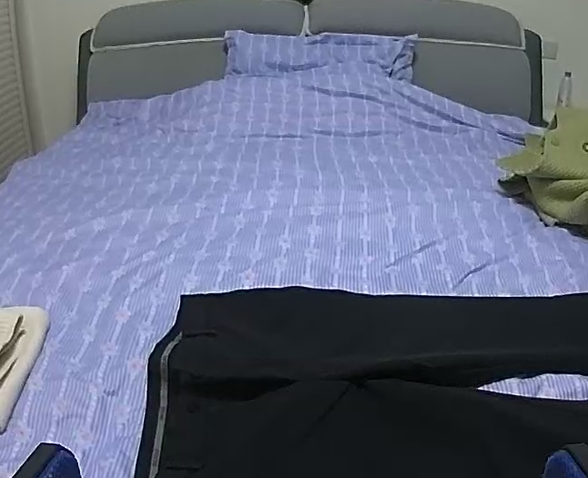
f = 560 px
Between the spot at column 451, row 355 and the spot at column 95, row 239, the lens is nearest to the spot at column 451, row 355.
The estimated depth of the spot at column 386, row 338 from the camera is 80 centimetres.
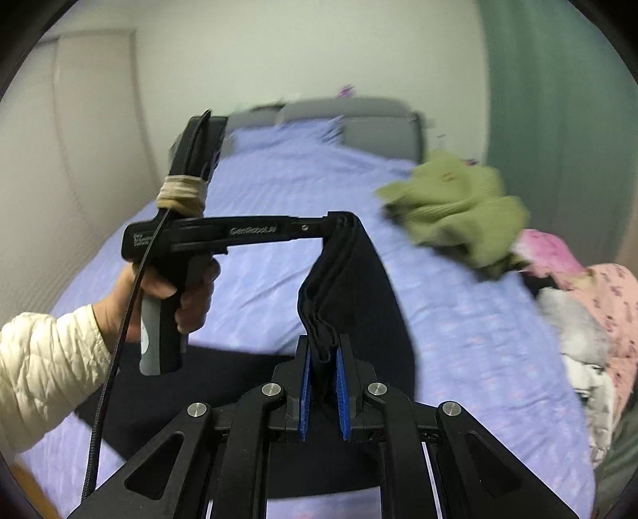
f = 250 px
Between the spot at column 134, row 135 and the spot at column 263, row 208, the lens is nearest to the spot at column 263, row 208.
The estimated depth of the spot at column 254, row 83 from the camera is 137 centimetres.
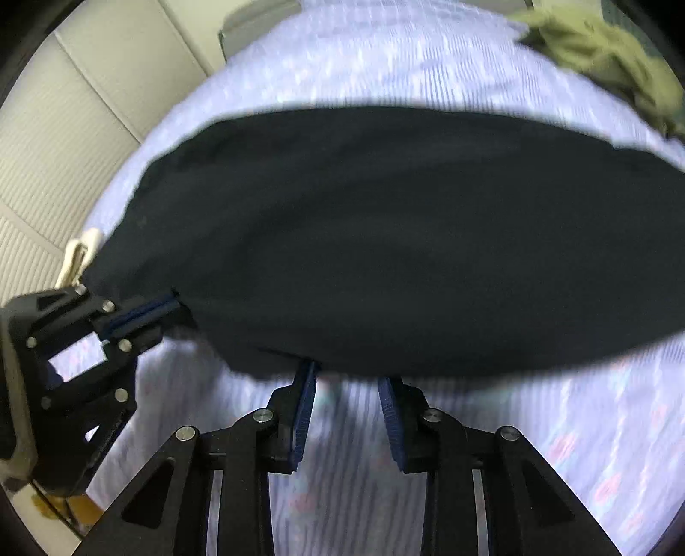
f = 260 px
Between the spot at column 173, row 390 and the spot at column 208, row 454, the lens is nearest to the spot at column 208, row 454.
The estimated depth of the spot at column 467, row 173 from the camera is 14 centimetres.
